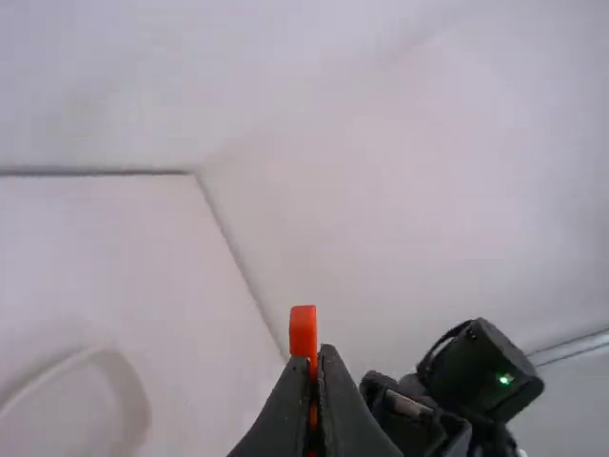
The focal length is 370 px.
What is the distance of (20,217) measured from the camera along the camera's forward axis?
0.482m

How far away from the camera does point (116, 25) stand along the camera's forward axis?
348 millimetres

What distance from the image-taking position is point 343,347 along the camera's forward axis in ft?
3.280

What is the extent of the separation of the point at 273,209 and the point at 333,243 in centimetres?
18.0

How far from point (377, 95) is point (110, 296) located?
28.00 inches

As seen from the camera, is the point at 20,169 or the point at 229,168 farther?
the point at 229,168

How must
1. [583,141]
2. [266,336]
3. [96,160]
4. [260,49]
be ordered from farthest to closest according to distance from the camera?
[266,336], [583,141], [96,160], [260,49]

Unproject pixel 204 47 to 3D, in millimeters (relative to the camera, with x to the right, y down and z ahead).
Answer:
(-135, -230, 460)

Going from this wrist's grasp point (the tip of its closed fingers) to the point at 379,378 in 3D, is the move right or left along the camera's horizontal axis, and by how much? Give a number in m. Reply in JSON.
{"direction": "right", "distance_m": 0.043}

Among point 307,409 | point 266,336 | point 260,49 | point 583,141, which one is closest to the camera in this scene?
point 307,409

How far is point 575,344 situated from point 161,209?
991 mm

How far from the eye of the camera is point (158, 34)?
15.49 inches

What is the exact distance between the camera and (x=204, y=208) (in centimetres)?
97.6

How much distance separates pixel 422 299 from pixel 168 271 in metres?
0.607

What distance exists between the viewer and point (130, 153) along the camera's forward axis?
2.202 feet

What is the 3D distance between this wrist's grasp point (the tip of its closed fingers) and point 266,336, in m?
0.949

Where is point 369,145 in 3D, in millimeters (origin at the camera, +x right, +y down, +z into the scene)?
(140, -213, 913)

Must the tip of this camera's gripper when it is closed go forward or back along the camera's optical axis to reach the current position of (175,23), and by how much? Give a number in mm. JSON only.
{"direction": "forward", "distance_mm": 294}

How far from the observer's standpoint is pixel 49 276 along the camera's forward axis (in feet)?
1.591

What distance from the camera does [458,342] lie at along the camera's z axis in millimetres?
290

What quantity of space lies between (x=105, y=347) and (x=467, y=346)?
43.4 cm

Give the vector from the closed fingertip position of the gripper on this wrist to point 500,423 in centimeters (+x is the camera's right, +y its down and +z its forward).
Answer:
(15.0, 11.9, 20.1)

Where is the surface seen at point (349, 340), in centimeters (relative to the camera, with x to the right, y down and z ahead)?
(9.9, 29.0, 99.4)

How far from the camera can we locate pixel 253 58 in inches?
21.97

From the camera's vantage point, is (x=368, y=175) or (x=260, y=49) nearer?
(x=260, y=49)

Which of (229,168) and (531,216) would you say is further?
(229,168)

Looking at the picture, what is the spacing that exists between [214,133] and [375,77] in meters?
0.405
